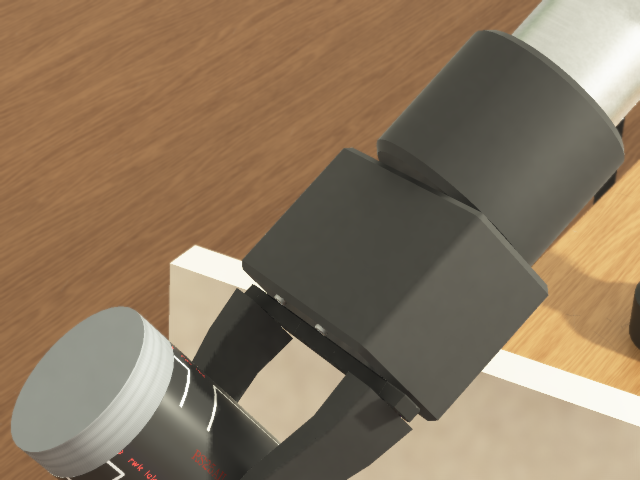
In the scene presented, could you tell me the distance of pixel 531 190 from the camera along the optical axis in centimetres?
61.3

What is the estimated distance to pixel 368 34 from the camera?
3413 millimetres

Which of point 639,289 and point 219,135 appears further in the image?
point 219,135

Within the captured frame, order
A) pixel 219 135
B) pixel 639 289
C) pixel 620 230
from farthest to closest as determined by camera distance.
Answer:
pixel 219 135, pixel 620 230, pixel 639 289

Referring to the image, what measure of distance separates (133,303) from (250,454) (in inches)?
75.16

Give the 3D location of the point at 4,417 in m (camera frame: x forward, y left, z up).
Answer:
(2.245, 0.395, -0.222)

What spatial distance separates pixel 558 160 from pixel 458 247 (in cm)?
5.4

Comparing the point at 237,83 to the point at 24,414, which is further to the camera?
the point at 237,83

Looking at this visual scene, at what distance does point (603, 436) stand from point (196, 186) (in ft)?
7.024

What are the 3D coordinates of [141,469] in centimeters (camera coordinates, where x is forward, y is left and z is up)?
(58.4, 5.8, -7.5)

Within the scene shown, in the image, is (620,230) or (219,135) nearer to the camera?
(620,230)

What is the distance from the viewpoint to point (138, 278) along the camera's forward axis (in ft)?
8.410

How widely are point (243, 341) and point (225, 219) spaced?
207.1cm

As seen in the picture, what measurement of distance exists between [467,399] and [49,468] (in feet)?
0.692

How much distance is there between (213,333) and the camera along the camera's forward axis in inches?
26.33

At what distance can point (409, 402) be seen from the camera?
0.582m

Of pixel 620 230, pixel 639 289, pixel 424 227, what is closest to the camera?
pixel 424 227

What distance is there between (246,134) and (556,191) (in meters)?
2.395

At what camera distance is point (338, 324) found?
598 millimetres

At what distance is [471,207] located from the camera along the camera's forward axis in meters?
0.609

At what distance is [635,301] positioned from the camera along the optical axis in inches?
43.83

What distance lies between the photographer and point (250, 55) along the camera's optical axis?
10.804 feet

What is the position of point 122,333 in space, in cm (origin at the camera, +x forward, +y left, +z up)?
(59.7, 6.6, -3.1)
